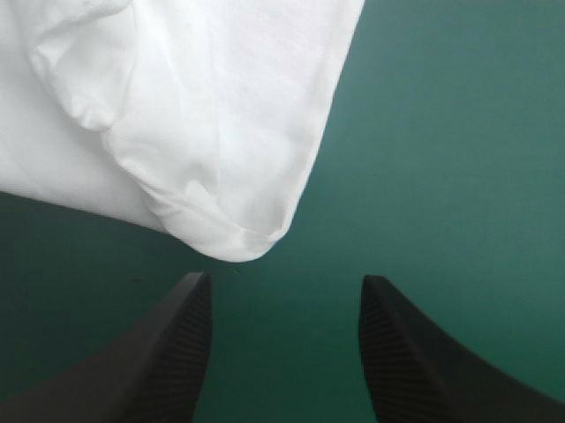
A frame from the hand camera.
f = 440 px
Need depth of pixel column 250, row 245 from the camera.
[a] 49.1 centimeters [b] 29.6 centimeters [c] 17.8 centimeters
c
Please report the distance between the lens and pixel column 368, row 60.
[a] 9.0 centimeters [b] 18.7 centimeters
b
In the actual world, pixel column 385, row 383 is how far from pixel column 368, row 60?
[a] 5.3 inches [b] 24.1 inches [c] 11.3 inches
a
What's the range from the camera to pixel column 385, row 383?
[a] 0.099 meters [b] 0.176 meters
a
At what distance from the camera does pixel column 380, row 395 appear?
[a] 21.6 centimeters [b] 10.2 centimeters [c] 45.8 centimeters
b
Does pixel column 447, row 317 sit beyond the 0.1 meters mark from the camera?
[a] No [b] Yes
b
